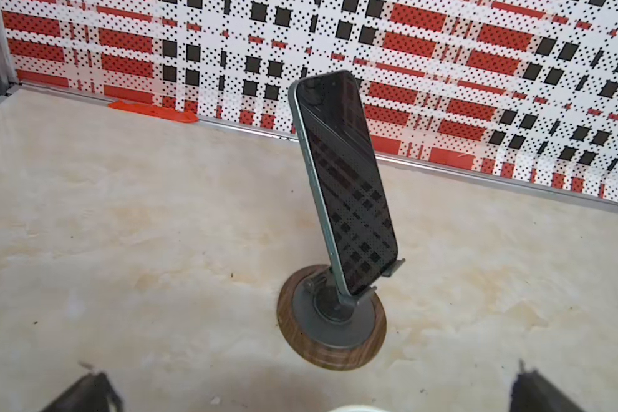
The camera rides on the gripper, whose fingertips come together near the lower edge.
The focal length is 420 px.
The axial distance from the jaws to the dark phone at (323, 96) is 22 centimetres.
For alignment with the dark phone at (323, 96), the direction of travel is right.
